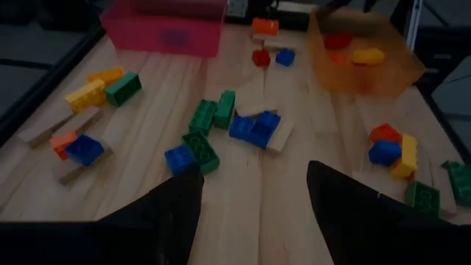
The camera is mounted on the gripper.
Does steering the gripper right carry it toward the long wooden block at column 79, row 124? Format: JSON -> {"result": false}
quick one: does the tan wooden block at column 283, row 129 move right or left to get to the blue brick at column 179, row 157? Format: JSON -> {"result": "left"}
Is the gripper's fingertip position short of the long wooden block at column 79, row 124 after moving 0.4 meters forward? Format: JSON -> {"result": false}
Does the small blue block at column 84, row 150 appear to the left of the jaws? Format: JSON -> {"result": true}
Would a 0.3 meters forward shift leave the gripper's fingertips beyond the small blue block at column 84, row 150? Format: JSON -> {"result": true}
